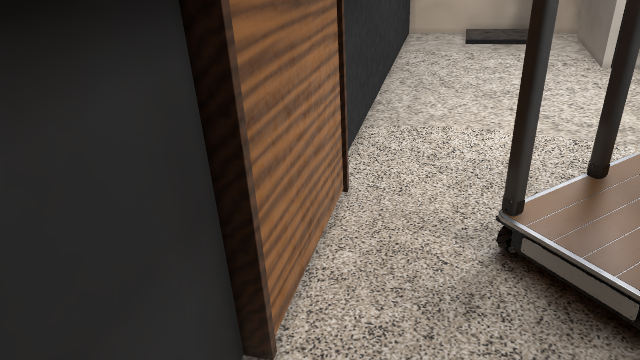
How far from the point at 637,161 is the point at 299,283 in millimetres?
1278

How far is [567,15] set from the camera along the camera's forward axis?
4008mm

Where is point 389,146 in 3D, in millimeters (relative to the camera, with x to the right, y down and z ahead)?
(328, -158, 2265)

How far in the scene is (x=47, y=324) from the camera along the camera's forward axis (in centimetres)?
59.4

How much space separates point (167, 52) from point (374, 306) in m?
0.884

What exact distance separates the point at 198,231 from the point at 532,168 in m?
1.551

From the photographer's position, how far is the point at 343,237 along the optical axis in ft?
5.372

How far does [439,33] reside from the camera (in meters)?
4.335

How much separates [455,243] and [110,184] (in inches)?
46.34

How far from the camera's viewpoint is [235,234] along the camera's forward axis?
3.362 ft

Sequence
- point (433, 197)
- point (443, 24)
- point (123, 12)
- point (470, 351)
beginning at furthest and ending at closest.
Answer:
point (443, 24), point (433, 197), point (470, 351), point (123, 12)

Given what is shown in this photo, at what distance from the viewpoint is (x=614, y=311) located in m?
1.217

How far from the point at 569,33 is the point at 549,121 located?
6.958 ft

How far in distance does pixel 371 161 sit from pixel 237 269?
1175 mm

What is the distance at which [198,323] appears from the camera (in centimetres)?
96.9

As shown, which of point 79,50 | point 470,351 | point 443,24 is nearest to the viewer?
point 79,50

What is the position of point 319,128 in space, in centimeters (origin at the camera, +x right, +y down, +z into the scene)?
(-0.2, -15.9, 148.3)

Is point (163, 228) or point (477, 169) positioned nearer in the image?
point (163, 228)

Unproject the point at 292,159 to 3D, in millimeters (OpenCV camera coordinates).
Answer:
(-72, -54, 1255)

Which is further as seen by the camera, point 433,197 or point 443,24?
point 443,24

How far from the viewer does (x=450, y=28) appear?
4.301 metres

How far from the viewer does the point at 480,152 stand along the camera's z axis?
2156mm

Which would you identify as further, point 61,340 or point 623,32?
point 623,32
